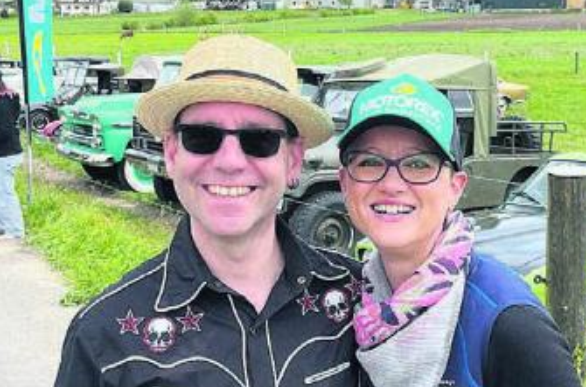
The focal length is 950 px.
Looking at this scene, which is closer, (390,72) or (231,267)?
(231,267)

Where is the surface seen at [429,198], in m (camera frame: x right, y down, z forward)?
(0.27, 0.01, 1.83)

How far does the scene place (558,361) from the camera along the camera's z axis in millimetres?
1589

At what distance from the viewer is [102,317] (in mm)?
1814

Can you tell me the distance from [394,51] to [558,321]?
46.8 m

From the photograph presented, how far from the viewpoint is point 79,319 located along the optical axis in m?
1.84

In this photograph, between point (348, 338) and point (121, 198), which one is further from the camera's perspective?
point (121, 198)

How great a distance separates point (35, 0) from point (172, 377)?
33.3 ft

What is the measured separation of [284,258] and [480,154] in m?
8.99

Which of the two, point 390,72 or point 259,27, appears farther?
point 259,27

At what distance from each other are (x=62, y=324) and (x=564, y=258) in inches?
166

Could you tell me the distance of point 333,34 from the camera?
71.2 metres

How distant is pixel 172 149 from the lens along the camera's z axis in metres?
2.00

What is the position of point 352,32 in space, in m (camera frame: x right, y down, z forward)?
(4.60, -12.38, 72.99)

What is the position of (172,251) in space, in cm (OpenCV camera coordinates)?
(-24, 11, 192)

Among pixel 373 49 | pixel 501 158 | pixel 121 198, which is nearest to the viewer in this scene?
pixel 501 158

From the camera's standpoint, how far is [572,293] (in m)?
4.27

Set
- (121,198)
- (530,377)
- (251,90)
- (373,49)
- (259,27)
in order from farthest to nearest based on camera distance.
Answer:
(259,27) > (373,49) > (121,198) > (251,90) > (530,377)

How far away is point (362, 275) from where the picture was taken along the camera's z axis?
1997 mm

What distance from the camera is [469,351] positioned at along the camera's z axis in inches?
65.0

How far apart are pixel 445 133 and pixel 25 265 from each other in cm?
797

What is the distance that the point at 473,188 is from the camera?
10135mm

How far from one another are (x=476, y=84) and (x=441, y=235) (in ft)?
30.8
